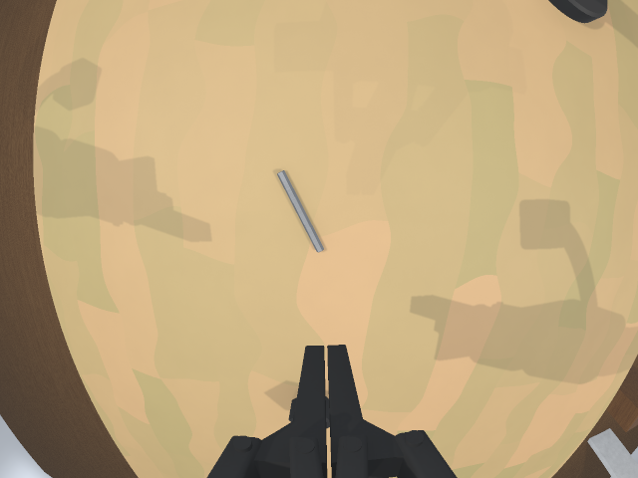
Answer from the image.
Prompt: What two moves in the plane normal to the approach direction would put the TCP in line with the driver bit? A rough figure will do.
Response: 14 mm to the left, 41 mm up

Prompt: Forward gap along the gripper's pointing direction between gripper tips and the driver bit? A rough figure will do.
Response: 81 mm

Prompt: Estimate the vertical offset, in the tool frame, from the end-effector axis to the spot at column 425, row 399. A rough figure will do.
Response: 118 mm down

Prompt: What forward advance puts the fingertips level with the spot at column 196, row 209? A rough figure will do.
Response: 89 mm

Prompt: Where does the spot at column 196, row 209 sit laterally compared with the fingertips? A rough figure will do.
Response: 83 mm to the left

